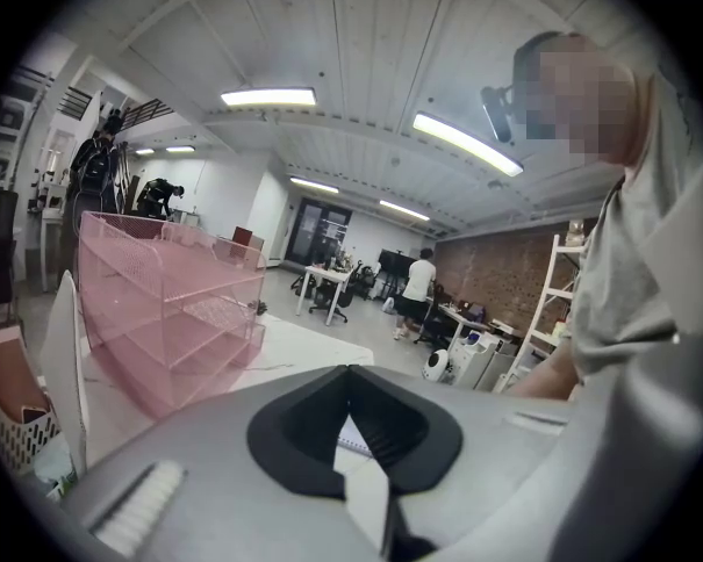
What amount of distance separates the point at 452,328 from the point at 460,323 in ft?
2.35

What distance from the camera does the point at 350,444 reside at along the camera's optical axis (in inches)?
10.16

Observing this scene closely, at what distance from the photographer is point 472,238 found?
3721 mm

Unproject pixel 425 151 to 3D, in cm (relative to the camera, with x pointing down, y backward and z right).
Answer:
(-177.5, -197.9, 102.5)

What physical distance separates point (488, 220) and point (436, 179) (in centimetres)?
175.2

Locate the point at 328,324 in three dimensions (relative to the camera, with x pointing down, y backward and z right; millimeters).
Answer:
(665, -2598, -352)

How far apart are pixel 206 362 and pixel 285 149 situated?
425.8 centimetres

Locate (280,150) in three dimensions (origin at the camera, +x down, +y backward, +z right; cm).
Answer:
(-287.7, -314.6, -153.7)

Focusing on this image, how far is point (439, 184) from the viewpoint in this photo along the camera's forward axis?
2.84 metres

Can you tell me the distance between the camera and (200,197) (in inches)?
128.75

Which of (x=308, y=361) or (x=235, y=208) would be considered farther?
(x=235, y=208)

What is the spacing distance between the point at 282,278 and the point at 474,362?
14.404 feet

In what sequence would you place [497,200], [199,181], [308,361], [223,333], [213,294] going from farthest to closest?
[199,181], [497,200], [308,361], [223,333], [213,294]

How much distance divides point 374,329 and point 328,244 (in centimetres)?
267.5

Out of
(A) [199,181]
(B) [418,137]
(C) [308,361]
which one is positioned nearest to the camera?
(C) [308,361]

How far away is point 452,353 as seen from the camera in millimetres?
1994

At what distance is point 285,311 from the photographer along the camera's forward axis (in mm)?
2561

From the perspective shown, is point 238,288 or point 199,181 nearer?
point 238,288

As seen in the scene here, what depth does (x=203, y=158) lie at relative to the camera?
3.14 meters

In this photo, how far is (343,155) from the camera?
2.90m

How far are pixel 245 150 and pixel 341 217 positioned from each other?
116.32 inches

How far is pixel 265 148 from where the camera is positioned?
3.10 m

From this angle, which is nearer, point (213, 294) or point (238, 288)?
point (213, 294)
